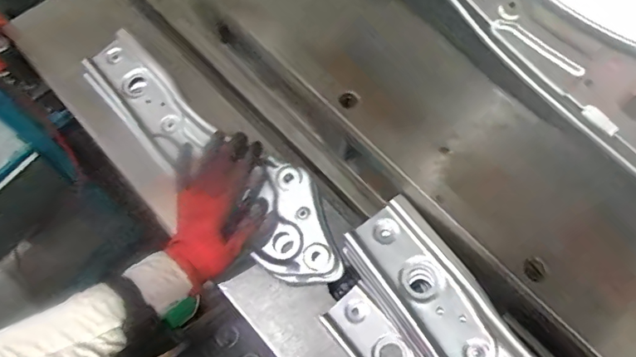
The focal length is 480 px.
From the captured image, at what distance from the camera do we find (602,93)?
42.9cm

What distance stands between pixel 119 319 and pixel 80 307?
0.038 metres

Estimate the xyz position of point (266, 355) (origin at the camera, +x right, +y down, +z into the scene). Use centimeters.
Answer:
(-7.0, 24.2, 65.0)

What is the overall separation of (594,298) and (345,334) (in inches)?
10.58

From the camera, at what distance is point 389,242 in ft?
1.619

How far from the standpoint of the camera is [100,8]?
76.3cm

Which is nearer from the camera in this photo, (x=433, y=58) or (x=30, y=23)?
(x=433, y=58)

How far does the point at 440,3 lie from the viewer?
22.12 inches

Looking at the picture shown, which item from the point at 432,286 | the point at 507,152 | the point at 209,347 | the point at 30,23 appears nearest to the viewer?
the point at 432,286

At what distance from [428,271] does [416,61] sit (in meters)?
0.266

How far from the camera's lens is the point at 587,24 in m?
0.410

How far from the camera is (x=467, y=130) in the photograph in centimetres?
58.8

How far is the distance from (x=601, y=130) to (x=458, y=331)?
0.762 feet

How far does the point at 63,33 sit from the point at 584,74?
740mm

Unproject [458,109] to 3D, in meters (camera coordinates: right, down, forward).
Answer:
(0.174, -0.086, 0.589)

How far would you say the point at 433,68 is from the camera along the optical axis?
58.9 centimetres

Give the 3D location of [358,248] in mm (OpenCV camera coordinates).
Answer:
(42, 73, 498)

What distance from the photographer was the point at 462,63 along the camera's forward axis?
0.578 m

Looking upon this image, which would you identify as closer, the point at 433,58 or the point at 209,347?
the point at 433,58

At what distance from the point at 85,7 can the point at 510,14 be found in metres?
0.635

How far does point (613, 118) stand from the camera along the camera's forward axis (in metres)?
0.431

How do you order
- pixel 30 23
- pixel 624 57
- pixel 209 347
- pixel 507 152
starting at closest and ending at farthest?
pixel 624 57 → pixel 507 152 → pixel 209 347 → pixel 30 23

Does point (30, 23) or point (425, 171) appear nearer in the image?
point (425, 171)
